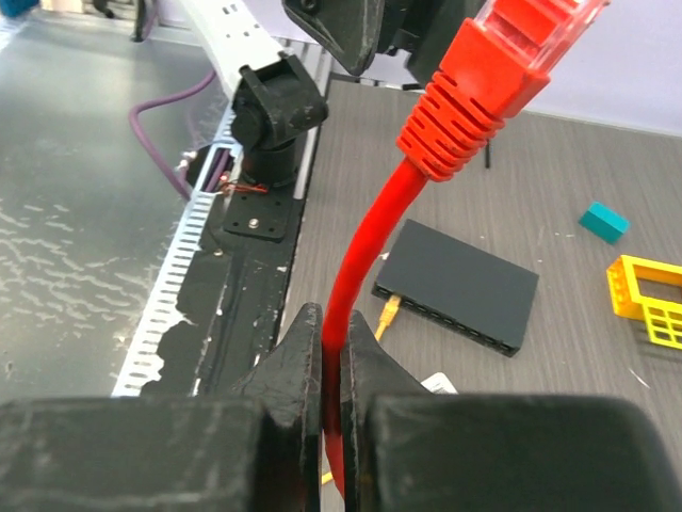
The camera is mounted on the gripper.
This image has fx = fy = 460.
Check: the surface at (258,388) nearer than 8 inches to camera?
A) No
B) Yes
B
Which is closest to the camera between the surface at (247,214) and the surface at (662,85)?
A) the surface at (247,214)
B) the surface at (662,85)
A
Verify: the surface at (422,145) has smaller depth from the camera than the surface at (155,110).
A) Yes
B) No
A
